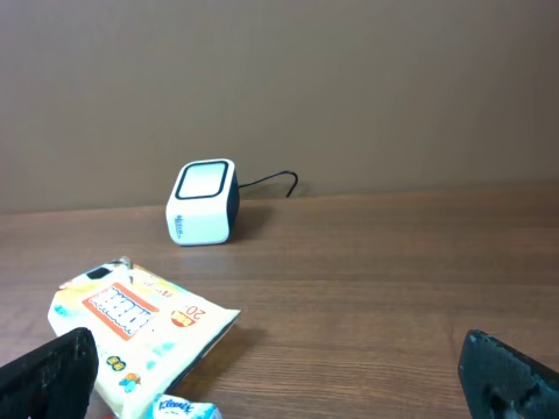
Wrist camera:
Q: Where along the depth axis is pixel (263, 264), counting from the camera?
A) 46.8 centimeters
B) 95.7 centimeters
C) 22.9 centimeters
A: A
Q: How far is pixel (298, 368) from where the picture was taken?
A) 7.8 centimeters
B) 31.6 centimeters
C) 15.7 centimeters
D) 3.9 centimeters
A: B
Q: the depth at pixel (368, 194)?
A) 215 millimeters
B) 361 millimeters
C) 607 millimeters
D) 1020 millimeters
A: C
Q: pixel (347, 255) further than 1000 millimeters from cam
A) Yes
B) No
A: B
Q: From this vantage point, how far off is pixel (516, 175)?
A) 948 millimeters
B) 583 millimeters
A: B
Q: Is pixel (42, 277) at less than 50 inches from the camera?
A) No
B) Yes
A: B
